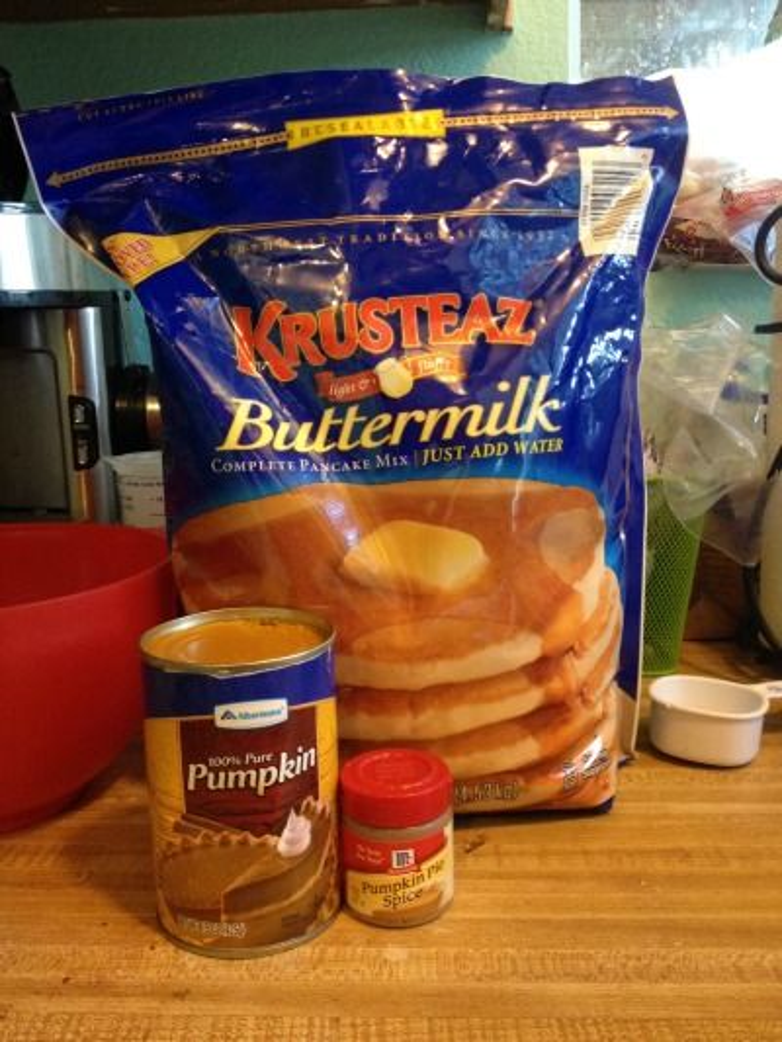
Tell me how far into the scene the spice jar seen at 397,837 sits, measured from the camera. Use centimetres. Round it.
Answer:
58 cm
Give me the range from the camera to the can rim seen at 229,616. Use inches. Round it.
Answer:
24 in
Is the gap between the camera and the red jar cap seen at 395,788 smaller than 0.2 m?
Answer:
nope
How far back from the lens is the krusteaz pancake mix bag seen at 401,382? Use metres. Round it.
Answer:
0.65 m
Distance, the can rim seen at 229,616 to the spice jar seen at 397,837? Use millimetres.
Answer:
117 mm
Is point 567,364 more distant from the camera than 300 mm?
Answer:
yep
